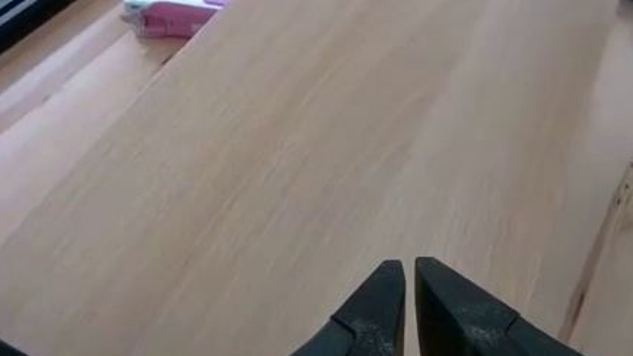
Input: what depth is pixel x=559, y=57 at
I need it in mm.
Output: 263 mm.
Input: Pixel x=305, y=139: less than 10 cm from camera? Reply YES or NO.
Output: NO.
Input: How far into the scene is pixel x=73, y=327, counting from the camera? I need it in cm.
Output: 17.1 cm.
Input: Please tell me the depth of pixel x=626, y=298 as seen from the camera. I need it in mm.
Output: 355 mm.
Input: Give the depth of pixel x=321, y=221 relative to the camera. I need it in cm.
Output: 20.1 cm.
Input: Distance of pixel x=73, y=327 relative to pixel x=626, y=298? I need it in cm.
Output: 38.5 cm.
